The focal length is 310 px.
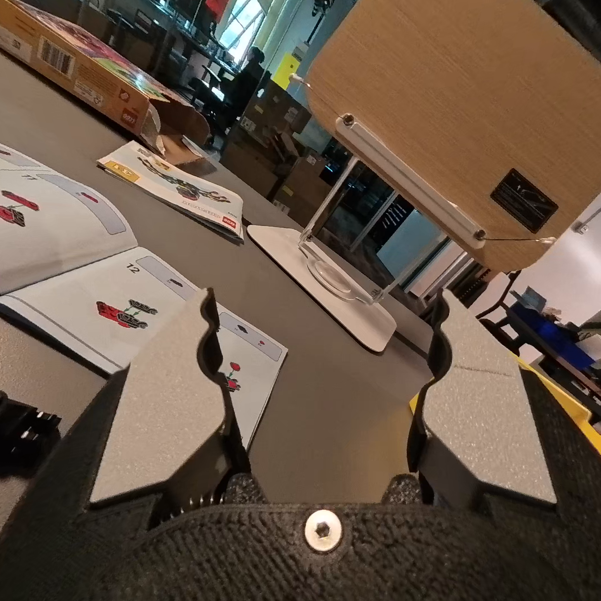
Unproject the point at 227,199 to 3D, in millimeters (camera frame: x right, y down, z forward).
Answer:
(-85, -121, 395)

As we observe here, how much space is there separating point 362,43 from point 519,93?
182 mm

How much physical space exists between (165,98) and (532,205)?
0.463 m

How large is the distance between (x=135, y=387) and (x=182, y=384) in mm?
12

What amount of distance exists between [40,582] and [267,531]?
0.115 feet

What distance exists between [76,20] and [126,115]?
11.900 ft

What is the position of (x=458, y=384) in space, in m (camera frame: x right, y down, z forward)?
(0.042, 0.022, 0.077)

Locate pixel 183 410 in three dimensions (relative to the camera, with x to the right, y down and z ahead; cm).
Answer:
(-2.8, 2.7, 7.7)

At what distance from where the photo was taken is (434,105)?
1.137 feet

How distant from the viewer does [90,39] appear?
421 millimetres

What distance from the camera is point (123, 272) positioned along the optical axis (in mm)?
210

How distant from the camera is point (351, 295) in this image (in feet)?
1.407

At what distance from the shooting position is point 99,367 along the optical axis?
154mm

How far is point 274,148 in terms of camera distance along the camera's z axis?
103.82 inches

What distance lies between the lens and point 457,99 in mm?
343

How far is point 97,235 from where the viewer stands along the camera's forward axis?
8.28 inches

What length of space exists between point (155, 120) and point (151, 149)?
3.5cm

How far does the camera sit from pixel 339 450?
20.3 centimetres
